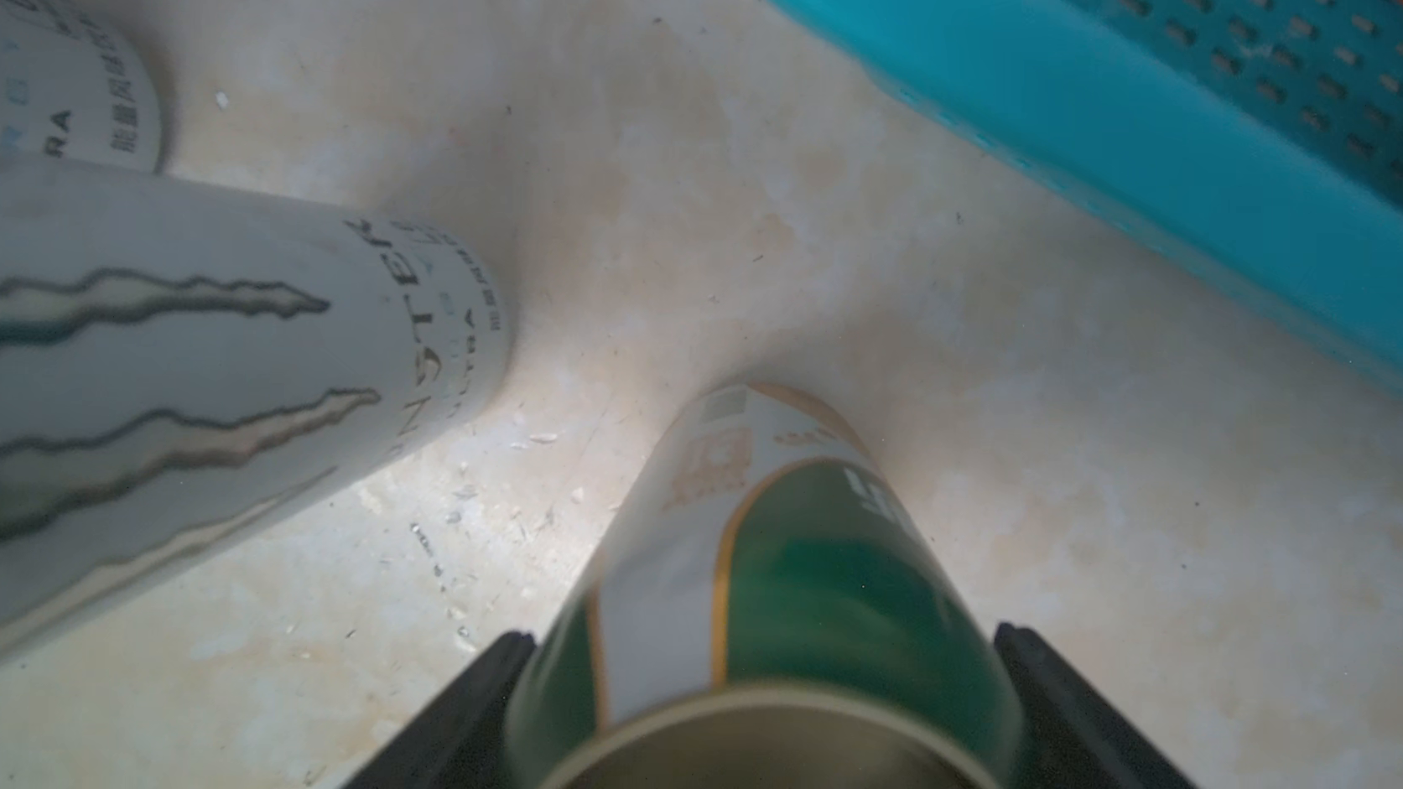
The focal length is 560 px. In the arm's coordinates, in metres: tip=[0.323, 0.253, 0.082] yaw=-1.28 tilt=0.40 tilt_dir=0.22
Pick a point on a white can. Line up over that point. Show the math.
White can: at (223, 344)
Spot straight below the gripper: (766, 492)
Error right in the image ≈ -0.071 m
Error up in the image ≈ 0.049 m
Image right, in the arm's axes = (cos(yaw), sin(yaw)) = (cos(-1.28), sin(-1.28)) = (0.287, -0.958)
Image up, in the arm's axes = (-sin(yaw), cos(yaw)) = (0.958, 0.287)
Move = error right * image right + error up * image up = -0.071 * (0.287, -0.958) + 0.049 * (0.958, 0.287) = (0.027, 0.082) m
New position = tip + move = (0.323, 0.253) + (0.027, 0.082) = (0.350, 0.335) m
Distance to move = sqrt(0.027^2 + 0.082^2) = 0.086 m
Lined up already (within 0.02 m)? 0.086 >= 0.02, so no
